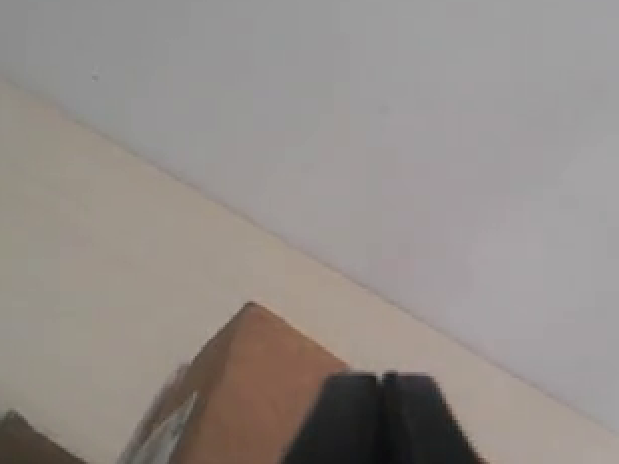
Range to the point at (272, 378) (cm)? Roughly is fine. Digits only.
36
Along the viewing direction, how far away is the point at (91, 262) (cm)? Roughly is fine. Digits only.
55
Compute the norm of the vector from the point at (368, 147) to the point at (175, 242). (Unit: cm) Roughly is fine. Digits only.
15
